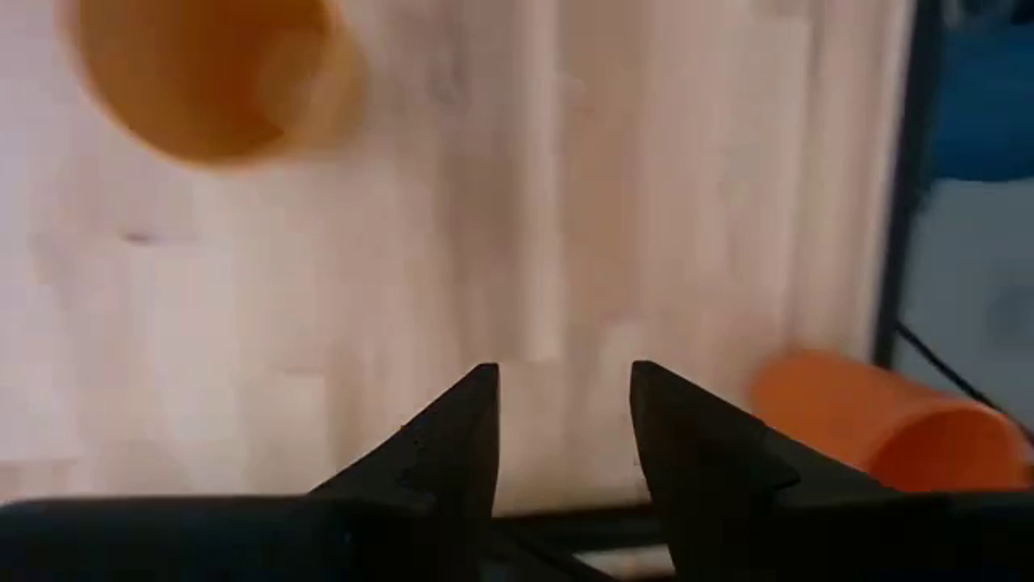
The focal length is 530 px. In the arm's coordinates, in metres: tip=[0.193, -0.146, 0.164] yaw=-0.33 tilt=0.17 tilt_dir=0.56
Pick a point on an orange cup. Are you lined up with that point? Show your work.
Orange cup: at (921, 437)
Where the gripper would land: (506, 262)
Offset right in the picture ~ 0.197 m
Offset up in the picture ~ -0.081 m
Picture right, in the arm's axes = (cos(yaw), sin(yaw)) = (cos(-0.33), sin(-0.33)) = (0.946, -0.324)
Picture up, in the arm's axes = (-sin(yaw), cos(yaw)) = (0.324, 0.946)
Move = offset right * picture right + offset up * picture up = 0.197 * (0.946, -0.324) + (-0.081) * (0.324, 0.946) = (0.160, -0.140) m
Target = tip + move = (0.193, -0.146) + (0.160, -0.140) = (0.353, -0.286) m
Distance to move = sqrt(0.160**2 + (-0.140)**2) = 0.213 m
Lined up (within 0.02 m)? 0.213 >= 0.02, so no
